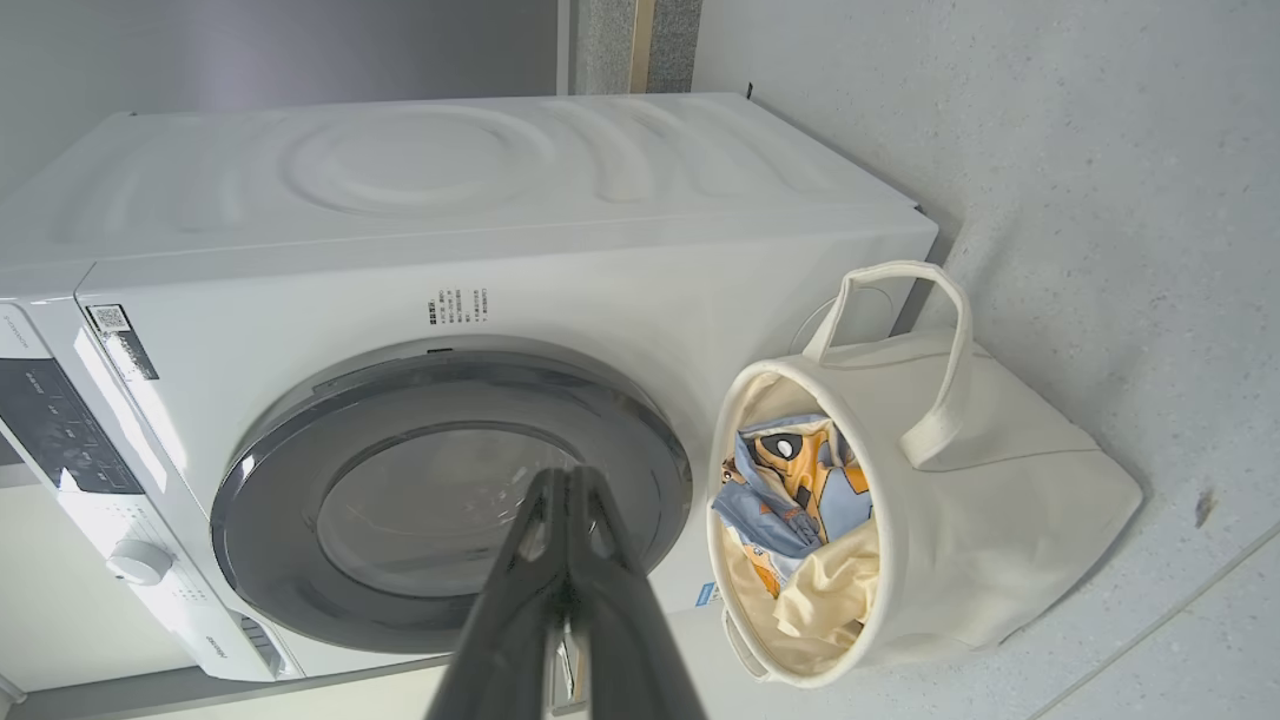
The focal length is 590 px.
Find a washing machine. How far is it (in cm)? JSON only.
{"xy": [303, 316], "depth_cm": 43.9}
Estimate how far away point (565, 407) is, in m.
0.511
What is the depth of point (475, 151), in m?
0.638
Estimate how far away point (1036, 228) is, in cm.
48.7
